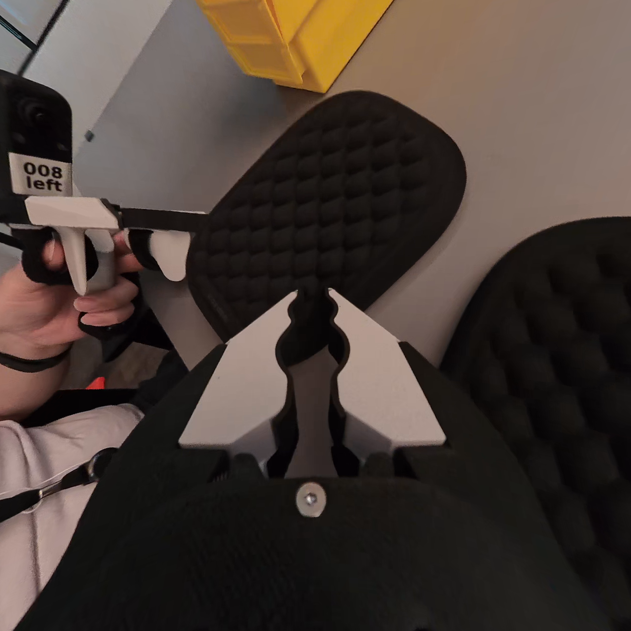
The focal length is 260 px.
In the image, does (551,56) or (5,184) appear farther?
(5,184)

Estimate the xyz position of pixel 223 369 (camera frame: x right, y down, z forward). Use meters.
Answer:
(-0.029, 0.017, 0.085)

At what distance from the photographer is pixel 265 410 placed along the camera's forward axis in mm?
72

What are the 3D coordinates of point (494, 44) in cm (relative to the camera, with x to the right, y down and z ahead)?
(11.5, -17.5, 17.1)

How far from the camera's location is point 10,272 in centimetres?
21.3

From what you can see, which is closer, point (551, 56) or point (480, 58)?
point (551, 56)

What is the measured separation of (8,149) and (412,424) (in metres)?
0.315

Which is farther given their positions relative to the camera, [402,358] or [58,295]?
[58,295]

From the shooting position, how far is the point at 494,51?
169 millimetres

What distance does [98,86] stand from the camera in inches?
79.08

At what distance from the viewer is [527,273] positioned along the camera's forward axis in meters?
0.114

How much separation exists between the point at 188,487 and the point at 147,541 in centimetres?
1.1

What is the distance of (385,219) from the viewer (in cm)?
14.5

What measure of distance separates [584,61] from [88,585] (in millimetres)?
271

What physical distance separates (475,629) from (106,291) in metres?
0.296

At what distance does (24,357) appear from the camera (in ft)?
0.906

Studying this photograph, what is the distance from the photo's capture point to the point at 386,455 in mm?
60

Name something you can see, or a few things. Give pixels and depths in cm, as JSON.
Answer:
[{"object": "pale table", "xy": [512, 102], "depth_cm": 15.4}, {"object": "white label", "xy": [42, 177], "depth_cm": 21.6}, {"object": "yellow bins", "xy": [300, 41], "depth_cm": 19.7}]
